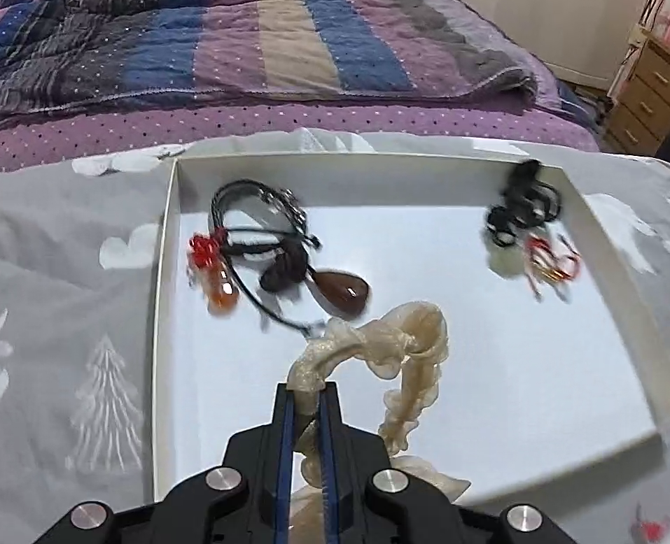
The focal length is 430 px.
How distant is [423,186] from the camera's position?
1.081 ft

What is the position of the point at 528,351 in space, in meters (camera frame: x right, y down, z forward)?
(0.130, 0.051, 0.265)

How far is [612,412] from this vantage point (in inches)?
9.57

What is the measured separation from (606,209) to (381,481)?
424 mm

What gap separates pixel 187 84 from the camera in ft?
2.76

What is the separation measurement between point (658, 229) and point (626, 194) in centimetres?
5.5

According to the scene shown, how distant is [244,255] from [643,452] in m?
0.31

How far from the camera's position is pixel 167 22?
1.05 m

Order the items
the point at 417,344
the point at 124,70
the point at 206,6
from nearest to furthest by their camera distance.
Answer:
the point at 417,344 → the point at 124,70 → the point at 206,6

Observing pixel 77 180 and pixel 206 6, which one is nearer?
pixel 77 180

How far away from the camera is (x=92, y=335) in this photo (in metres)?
0.23

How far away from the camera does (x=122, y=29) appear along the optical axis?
102.1cm

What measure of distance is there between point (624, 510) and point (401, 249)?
0.24m

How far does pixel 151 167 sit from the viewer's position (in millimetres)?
316

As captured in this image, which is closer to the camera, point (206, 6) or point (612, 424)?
point (612, 424)

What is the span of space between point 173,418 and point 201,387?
0.078ft

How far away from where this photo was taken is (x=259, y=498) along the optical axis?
6.8 cm

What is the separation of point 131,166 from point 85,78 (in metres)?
0.75

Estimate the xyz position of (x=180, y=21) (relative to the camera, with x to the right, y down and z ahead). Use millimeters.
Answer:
(-435, -743, 1057)

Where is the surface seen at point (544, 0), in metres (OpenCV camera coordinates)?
(1.240, -1.583, 1.933)

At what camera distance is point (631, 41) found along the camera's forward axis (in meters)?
2.00

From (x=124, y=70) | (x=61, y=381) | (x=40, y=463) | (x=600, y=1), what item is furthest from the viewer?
(x=600, y=1)

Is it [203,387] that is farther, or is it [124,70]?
[124,70]
